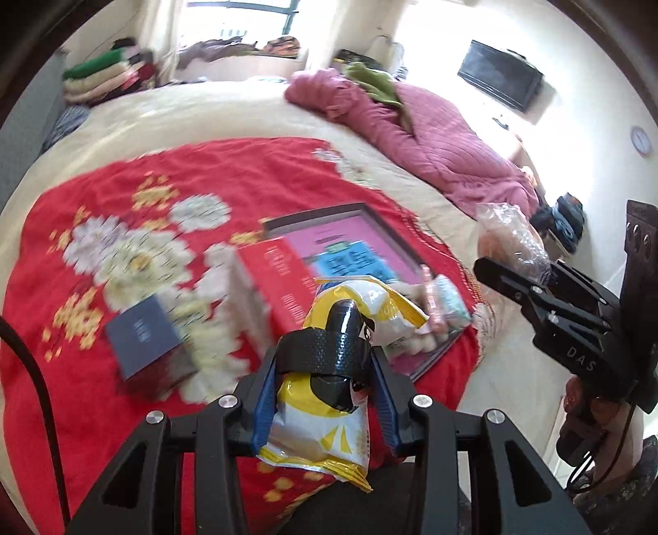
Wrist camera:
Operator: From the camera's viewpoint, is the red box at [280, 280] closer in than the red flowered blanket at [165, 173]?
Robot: yes
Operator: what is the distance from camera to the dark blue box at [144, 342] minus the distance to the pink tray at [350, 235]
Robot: -0.253 metres
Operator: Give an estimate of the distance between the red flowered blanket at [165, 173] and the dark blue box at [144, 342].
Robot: 0.410 metres
